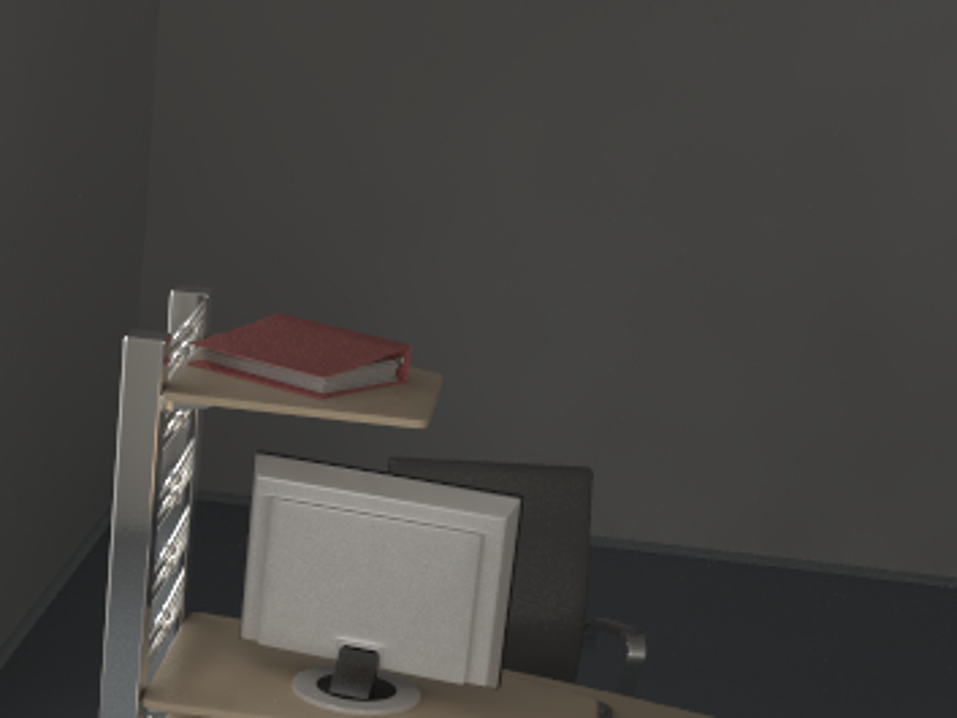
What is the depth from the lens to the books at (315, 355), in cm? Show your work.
Opposite edges: (207, 335), (404, 382)
Actual size across the line of sight: about 37.6 cm
Apparent size = sqrt((404 - 207)^2 + (382 - 335)^2) = 203 px
Focal length: about 2400 px
Distance = focal length * actual size / apparent size = 2400 * 37.6 / 203 = 444.5 cm
